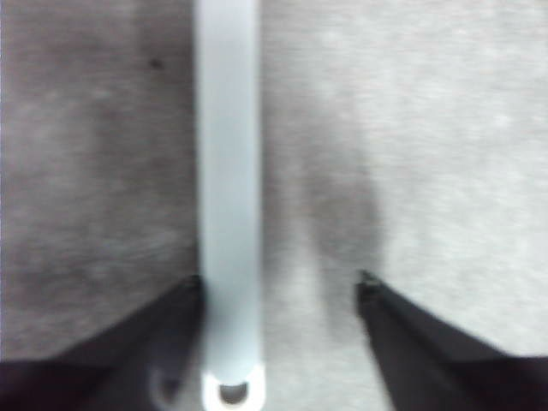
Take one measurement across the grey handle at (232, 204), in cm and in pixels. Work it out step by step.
True size ~ 1.9 cm
Endpoints: (199, 205), (261, 204)
Size in pixels = sqrt((261 - 199)**2 + (205 - 204)**2) = 62 px
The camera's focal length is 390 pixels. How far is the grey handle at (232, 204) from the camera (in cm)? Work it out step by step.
Distance from the camera = focal length * true size / size in pixels = 390 * 1.9 / 62 = 12.0 cm
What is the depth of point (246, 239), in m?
0.119
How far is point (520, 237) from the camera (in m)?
0.177
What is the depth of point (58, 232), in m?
0.120
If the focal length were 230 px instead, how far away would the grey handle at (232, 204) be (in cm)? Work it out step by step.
Distance from the camera = focal length * true size / size in pixels = 230 * 1.9 / 62 = 7.0 cm
